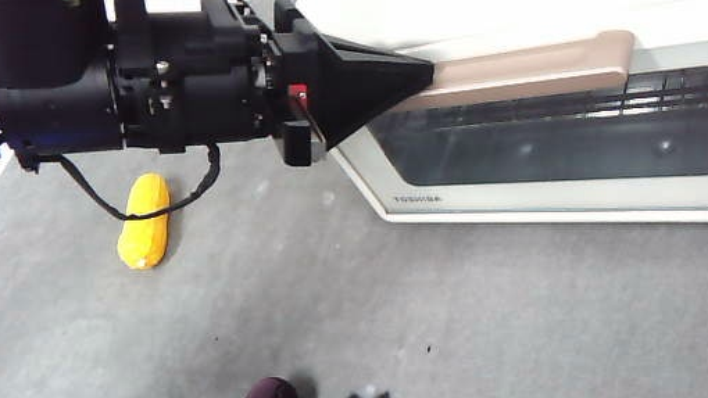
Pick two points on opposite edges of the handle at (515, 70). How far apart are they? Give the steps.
Real span ≈ 9.9 cm
Opposite edges: (433, 80), (629, 57)
Span in the image = √((629 − 433)² + (80 − 57)²) = 197 px
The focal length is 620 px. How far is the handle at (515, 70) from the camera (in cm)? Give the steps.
Distance from the camera = focal length × real span ÷ span in the image = 620 × 9.9 ÷ 197 = 31.2 cm
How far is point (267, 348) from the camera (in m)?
0.550
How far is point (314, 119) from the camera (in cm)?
33.4
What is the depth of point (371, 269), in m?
0.544
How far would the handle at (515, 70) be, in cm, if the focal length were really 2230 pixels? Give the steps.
Distance from the camera = focal length × real span ÷ span in the image = 2230 × 9.9 ÷ 197 = 112.1 cm
